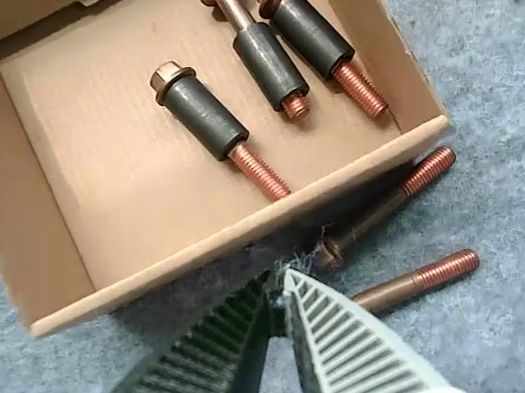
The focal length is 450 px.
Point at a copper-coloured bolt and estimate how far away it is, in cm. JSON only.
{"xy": [331, 248], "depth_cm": 18.1}
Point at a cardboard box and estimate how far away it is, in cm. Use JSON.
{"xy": [108, 201], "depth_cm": 19.7}
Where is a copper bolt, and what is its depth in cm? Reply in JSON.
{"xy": [407, 286], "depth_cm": 18.4}
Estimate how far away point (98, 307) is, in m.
0.145
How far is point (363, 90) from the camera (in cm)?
18.9
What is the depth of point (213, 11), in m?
0.206
